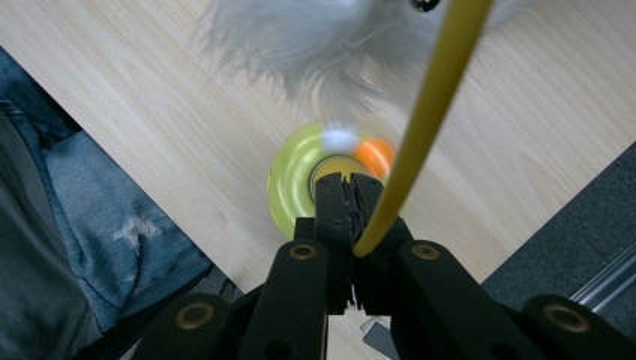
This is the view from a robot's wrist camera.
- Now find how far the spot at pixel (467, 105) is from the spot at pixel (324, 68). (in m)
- 0.123 meters.
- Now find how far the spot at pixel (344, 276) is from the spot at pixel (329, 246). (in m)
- 0.008 meters.
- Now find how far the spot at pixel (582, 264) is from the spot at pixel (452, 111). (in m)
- 0.955 meters.
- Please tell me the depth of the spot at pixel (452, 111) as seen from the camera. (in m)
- 0.272 meters.
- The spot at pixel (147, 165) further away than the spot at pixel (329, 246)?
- Yes.
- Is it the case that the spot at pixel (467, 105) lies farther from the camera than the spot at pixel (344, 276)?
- Yes.
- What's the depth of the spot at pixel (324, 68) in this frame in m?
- 0.268 meters.
